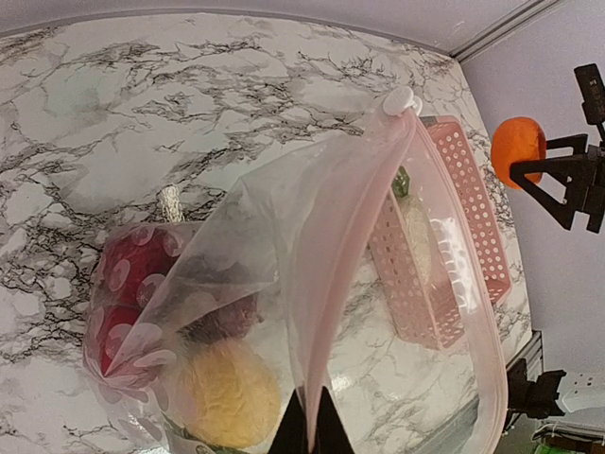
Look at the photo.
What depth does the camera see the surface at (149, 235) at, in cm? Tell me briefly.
Roughly 25.8 cm.

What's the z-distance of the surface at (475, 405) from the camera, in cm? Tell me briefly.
The depth is 48.0 cm.

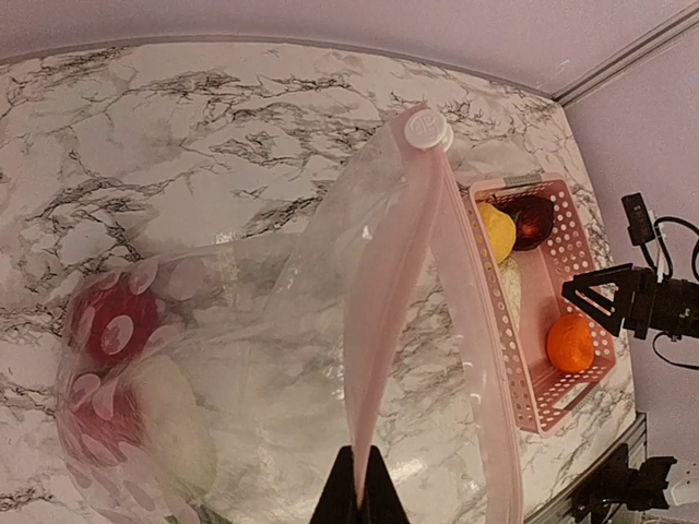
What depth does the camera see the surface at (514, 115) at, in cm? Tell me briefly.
Roughly 57.6 cm.

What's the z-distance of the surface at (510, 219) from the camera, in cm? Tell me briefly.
The depth is 39.3 cm.

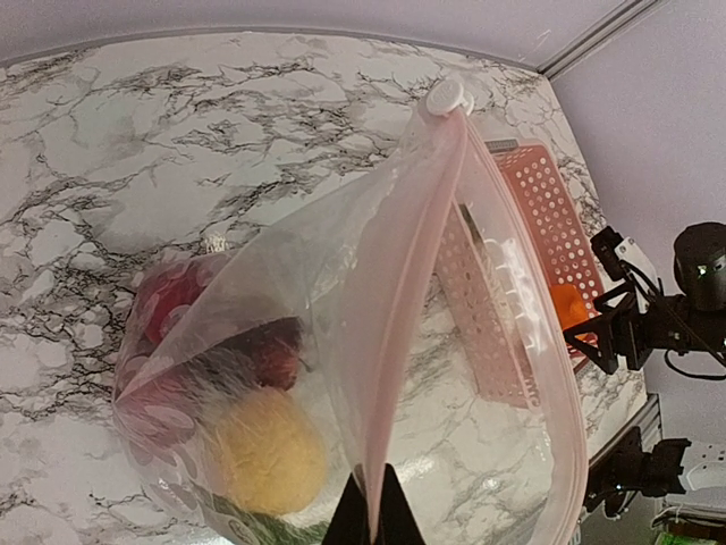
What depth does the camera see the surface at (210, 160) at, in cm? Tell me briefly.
Roughly 35.4 cm.

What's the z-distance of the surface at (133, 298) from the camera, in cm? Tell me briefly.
The depth is 29.9 cm.

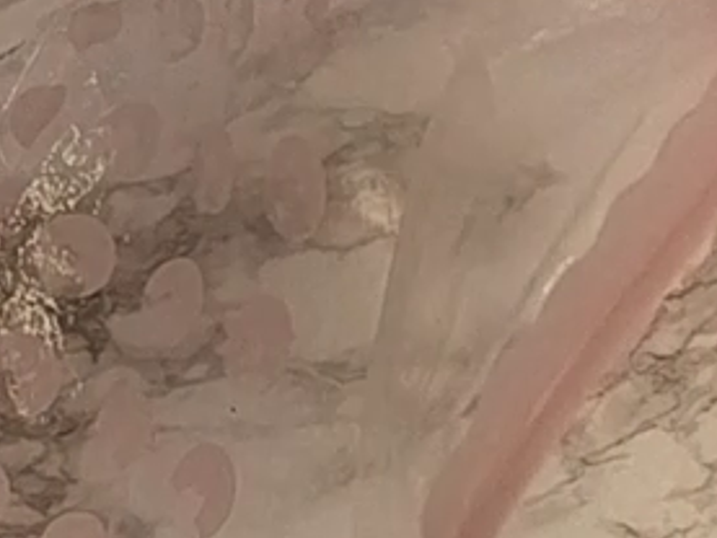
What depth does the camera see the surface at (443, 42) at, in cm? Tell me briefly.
Roughly 34.4 cm.

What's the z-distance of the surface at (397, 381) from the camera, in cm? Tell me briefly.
The depth is 31.5 cm.

